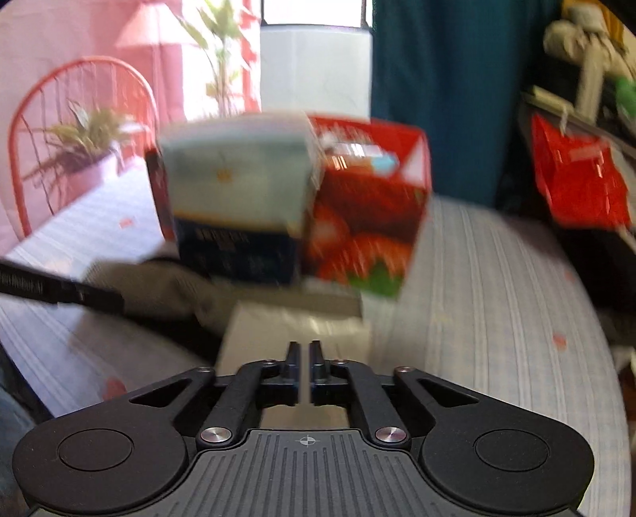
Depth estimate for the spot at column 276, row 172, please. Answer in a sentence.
The range from the camera to the spot at column 276, row 172 is 8.8 inches.
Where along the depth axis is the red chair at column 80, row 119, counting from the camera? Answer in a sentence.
The depth of the red chair at column 80, row 119 is 16.6 inches.
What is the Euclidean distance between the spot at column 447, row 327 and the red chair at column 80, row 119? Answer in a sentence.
The red chair at column 80, row 119 lies at a distance from the spot at column 447, row 327 of about 29.1 inches.
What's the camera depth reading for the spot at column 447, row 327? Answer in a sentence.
Seen from the camera, the spot at column 447, row 327 lies at a depth of 10.5 inches.
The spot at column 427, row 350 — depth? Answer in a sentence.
The estimated depth of the spot at column 427, row 350 from the camera is 9.7 inches.
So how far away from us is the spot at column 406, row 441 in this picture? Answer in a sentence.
The z-distance from the camera to the spot at column 406, row 441 is 2.1 inches.
